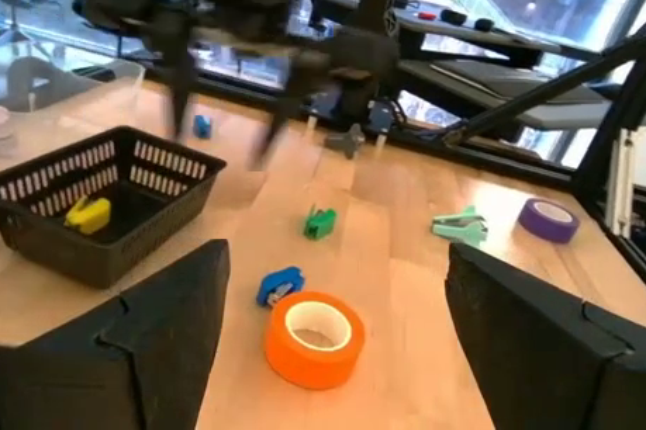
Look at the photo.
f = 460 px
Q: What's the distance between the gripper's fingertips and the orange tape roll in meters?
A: 0.226
